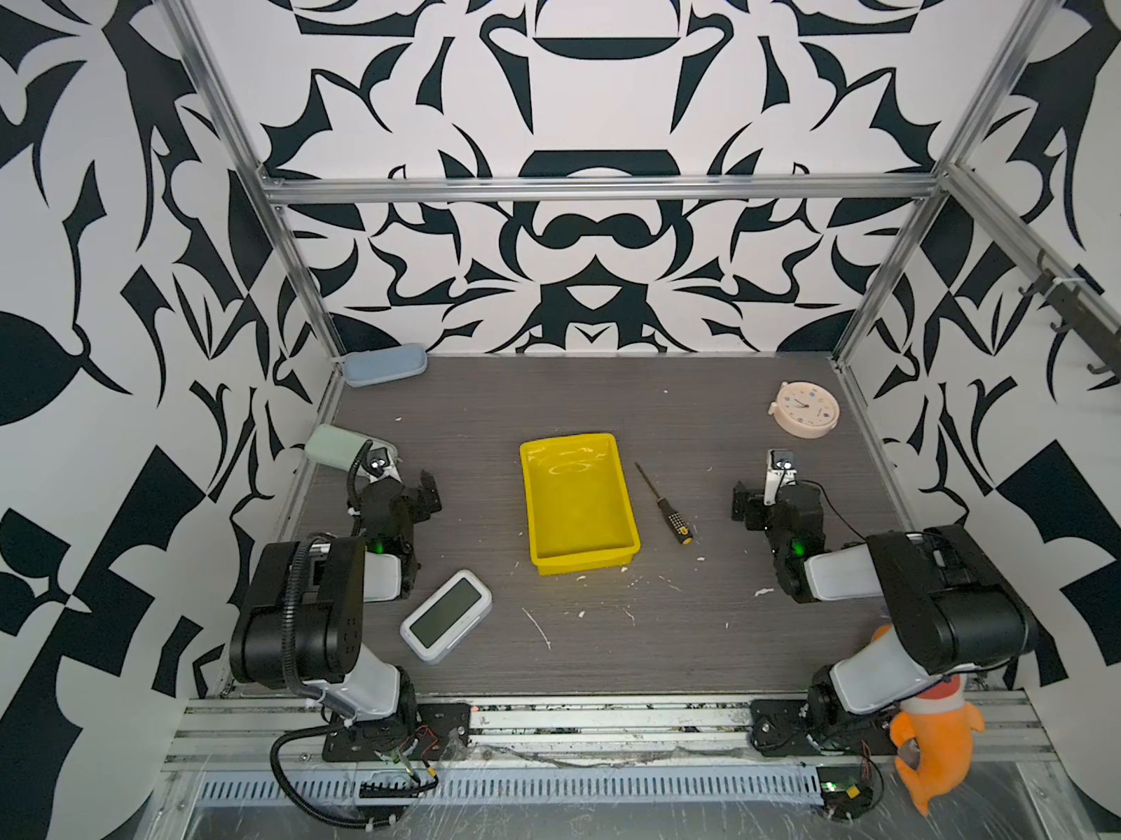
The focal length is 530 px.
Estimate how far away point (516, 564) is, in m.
0.916
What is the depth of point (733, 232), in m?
1.048
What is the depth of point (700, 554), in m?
0.929
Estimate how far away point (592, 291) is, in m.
1.153
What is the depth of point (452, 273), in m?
1.118
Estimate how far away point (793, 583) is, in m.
0.717
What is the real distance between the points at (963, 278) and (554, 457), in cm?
78.5
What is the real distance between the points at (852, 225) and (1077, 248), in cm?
37.6
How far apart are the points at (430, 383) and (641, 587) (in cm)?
65.2
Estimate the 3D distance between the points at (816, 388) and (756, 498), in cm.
38.9
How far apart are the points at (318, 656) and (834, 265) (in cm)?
112.2
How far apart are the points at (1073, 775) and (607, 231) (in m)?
1.087
